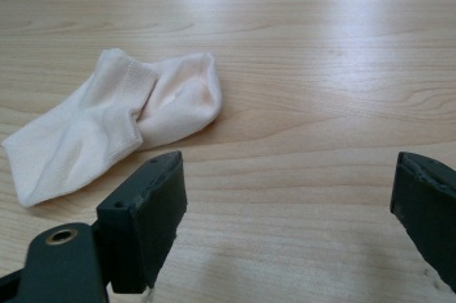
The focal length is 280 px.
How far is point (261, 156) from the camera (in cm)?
14.6
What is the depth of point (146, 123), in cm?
14.8
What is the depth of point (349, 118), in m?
0.156
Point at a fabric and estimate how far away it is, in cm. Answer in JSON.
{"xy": [143, 103], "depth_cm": 16.3}
